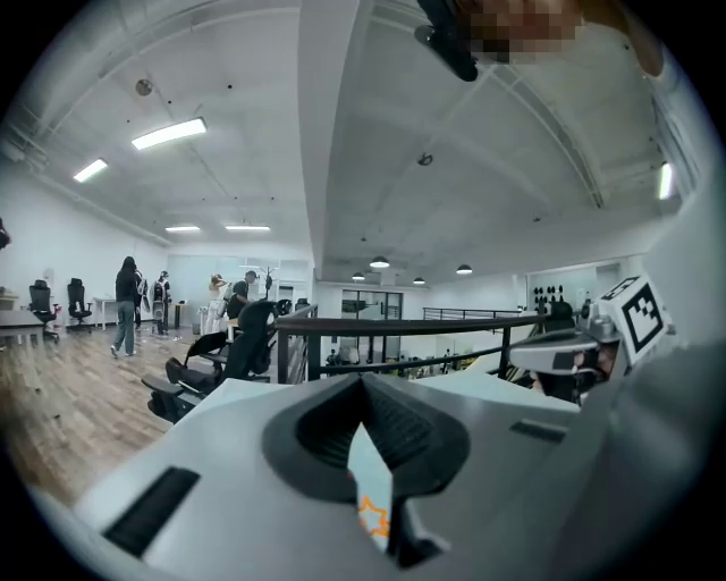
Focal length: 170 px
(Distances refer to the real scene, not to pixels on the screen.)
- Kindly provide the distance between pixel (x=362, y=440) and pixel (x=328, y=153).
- They're about 166 cm apart.
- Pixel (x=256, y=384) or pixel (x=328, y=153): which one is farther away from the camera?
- I think pixel (x=328, y=153).
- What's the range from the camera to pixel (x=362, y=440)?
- Roughly 35 cm from the viewpoint.
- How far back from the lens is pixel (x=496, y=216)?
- Somewhere near 382 cm.
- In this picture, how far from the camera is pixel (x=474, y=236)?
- 515 cm from the camera.
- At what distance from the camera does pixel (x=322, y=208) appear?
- Somewhere near 191 cm.
